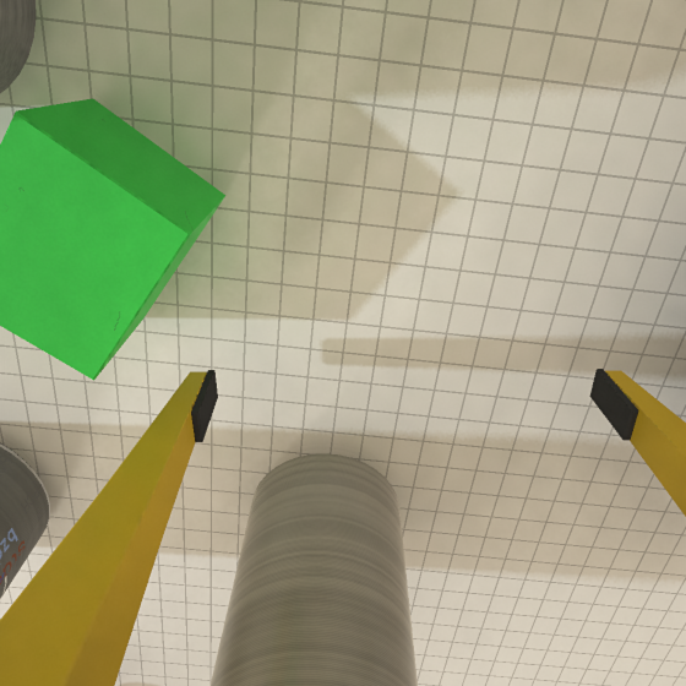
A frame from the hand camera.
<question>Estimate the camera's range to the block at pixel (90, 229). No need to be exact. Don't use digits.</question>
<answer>Eleven centimetres.</answer>
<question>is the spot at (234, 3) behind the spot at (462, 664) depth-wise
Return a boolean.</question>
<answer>False</answer>
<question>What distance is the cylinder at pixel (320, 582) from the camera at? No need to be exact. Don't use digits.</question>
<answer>Thirteen centimetres.</answer>
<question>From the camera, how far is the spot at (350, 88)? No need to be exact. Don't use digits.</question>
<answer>Thirteen centimetres.</answer>
